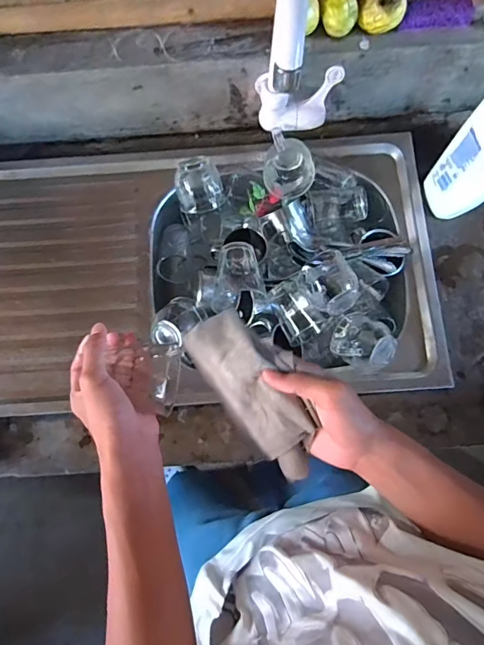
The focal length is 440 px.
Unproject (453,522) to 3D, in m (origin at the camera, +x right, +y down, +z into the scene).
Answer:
(0.183, 0.173, 0.374)

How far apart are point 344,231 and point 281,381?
0.405 meters

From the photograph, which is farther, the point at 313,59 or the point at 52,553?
the point at 52,553

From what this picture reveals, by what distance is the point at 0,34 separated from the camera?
0.624m

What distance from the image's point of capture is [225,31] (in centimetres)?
63.7

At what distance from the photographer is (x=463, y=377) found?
629mm

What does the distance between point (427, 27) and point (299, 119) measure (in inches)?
8.07

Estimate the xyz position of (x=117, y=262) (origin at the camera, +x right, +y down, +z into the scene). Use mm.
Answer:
(-189, -89, 662)

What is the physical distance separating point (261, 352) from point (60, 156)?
554 mm

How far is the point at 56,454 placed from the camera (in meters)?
0.579

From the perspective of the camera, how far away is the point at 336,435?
0.378 meters

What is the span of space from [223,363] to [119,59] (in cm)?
47.2

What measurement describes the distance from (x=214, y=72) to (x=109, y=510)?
57.7 cm

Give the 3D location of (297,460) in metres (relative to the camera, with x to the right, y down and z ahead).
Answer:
(0.053, 0.135, 0.419)

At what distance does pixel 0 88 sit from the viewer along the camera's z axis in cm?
61.2

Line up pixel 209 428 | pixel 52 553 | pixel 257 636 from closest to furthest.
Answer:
pixel 257 636
pixel 209 428
pixel 52 553

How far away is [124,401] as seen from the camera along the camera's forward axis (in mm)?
402

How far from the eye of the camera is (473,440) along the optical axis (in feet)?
1.991

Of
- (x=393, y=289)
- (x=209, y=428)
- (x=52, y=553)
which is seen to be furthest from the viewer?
(x=52, y=553)

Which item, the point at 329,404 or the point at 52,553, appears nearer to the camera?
the point at 329,404

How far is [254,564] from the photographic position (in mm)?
400

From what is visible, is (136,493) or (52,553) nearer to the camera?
(136,493)

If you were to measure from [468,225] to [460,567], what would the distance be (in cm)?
50.9
